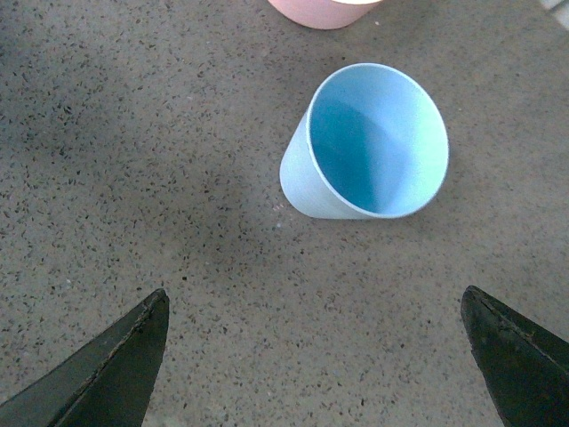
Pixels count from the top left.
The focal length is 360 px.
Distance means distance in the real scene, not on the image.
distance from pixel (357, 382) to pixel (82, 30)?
283 millimeters
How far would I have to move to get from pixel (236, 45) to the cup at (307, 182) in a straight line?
129 millimeters
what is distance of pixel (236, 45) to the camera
243 millimeters
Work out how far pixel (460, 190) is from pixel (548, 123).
135 millimeters
